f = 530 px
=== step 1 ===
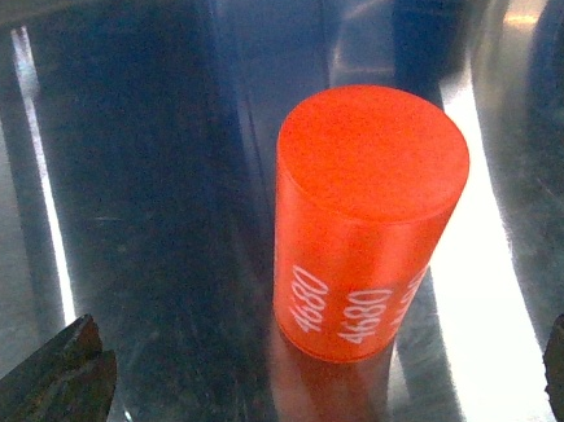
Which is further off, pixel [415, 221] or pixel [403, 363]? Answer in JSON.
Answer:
{"result": "pixel [403, 363]"}
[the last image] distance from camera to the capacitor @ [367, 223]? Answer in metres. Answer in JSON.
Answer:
{"result_m": 0.119}
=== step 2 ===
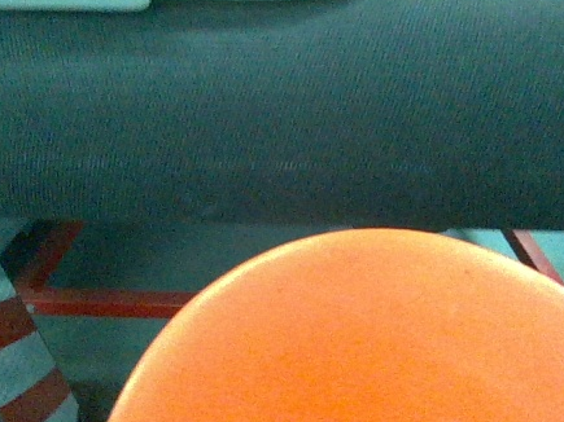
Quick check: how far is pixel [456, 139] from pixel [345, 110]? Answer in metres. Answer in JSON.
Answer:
{"result_m": 0.038}
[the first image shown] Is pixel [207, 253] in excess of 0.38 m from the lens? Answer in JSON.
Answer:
{"result": false}
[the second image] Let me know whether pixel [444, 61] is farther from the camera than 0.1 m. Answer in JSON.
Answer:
{"result": true}
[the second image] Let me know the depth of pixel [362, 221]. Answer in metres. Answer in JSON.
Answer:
{"result_m": 0.184}
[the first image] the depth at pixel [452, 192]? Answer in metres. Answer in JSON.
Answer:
{"result_m": 0.124}
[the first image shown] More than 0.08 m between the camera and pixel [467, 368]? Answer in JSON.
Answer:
{"result": true}
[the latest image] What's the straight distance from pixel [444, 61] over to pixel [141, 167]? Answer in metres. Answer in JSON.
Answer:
{"result_m": 0.109}
